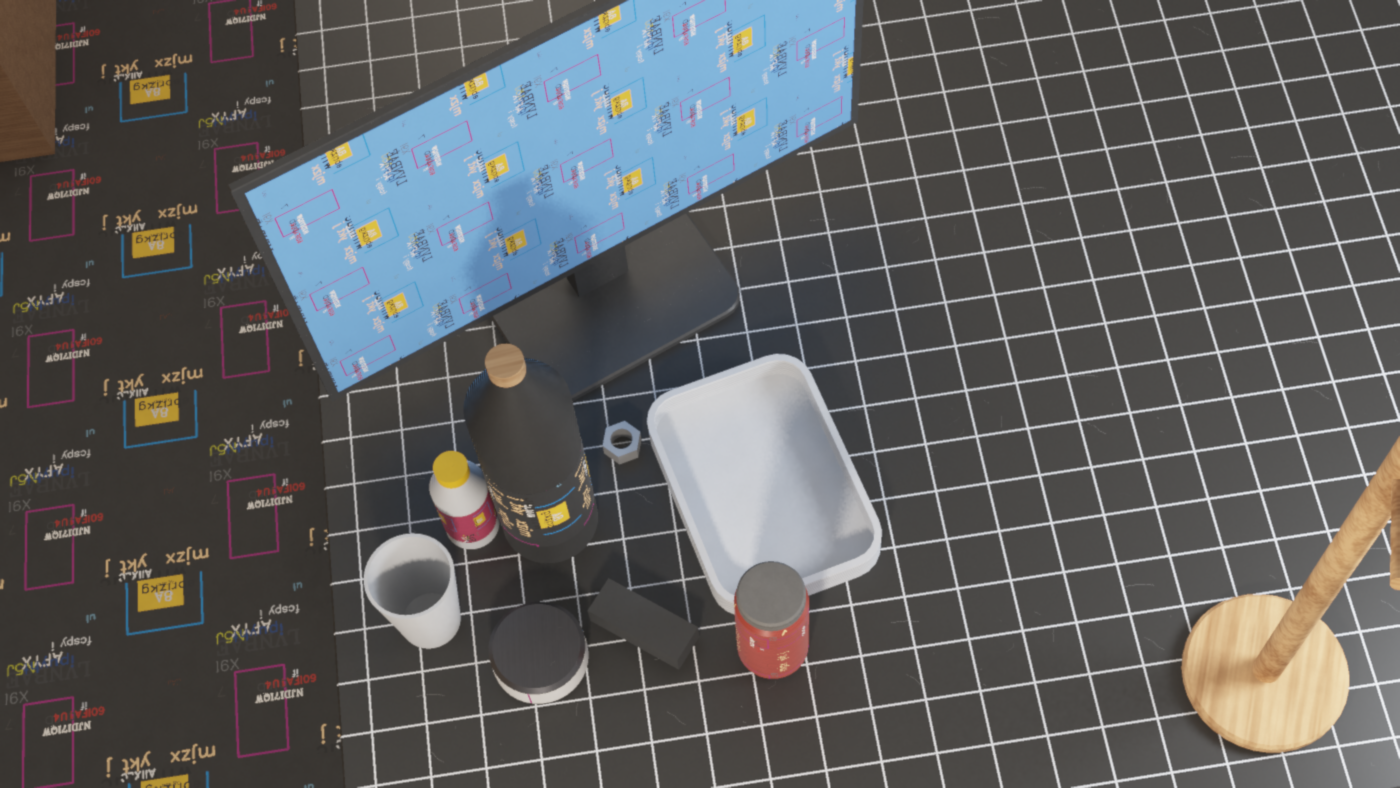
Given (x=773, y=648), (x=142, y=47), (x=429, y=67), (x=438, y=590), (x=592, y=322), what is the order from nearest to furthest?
(x=773, y=648) → (x=438, y=590) → (x=592, y=322) → (x=429, y=67) → (x=142, y=47)

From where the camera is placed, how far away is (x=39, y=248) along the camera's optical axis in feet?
9.64

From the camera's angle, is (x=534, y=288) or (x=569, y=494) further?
(x=534, y=288)

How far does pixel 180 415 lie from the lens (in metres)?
2.80

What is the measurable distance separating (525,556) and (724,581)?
18.2cm

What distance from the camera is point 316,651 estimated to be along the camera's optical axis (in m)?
2.63

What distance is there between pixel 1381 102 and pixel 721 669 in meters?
0.88

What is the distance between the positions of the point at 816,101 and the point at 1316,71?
54.4 cm

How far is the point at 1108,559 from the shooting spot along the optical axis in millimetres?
1728

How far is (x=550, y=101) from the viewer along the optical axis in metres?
1.56

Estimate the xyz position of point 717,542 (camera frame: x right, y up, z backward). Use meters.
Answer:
(0.016, -0.134, -1.749)

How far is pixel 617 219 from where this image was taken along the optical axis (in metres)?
1.77

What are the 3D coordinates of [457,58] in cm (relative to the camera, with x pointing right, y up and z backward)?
(-25.2, 34.9, -201.0)

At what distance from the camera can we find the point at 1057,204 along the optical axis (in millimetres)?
1897

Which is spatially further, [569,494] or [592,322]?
[592,322]

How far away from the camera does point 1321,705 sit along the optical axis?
164.5cm

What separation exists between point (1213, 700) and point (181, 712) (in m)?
1.49
